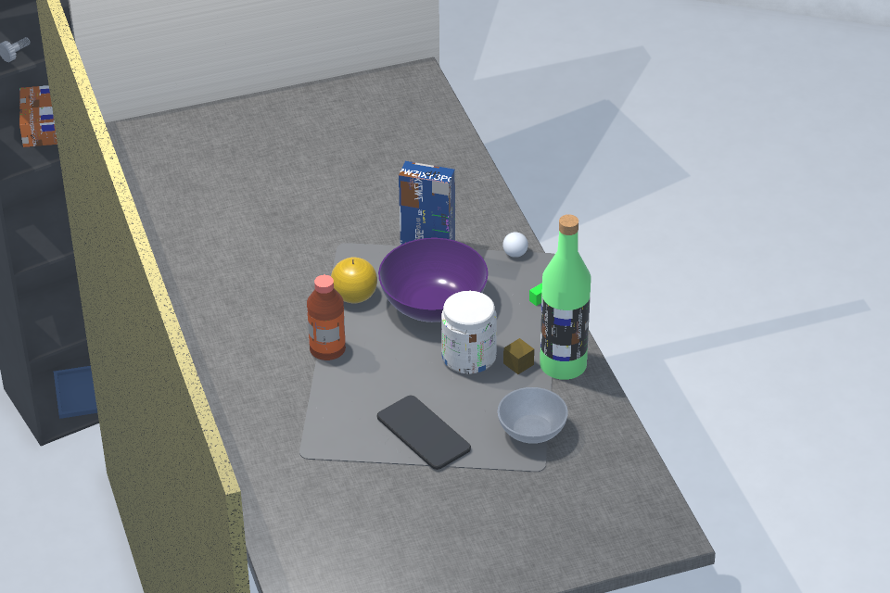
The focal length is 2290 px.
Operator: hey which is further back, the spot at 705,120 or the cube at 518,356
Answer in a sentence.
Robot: Ranking the spot at 705,120 and the cube at 518,356 by depth, the farther comes out as the spot at 705,120.
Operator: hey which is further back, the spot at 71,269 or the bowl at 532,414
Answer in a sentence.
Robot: Ranking the spot at 71,269 and the bowl at 532,414 by depth, the farther comes out as the spot at 71,269.
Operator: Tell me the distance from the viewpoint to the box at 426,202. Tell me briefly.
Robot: The depth of the box at 426,202 is 3.81 metres.
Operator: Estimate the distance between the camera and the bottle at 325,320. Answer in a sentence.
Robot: From where the picture was taken, the bottle at 325,320 is about 3.67 metres away.
